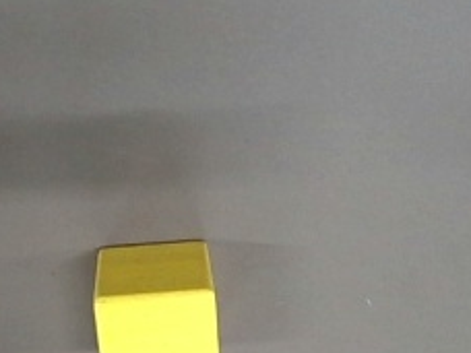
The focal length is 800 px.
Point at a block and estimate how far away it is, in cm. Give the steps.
Position in the image: (155, 323)
Endpoints: (96, 324), (217, 316)
Size in the image = √((217 − 96)² + (324 − 316)²) = 121 px
True size ≈ 5.0 cm
Depth = focal length × true size ÷ size in the image = 800 × 5.0 ÷ 121 = 33.1 cm
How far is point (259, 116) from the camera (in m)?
0.352
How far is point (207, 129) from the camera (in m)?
0.354
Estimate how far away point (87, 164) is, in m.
0.359
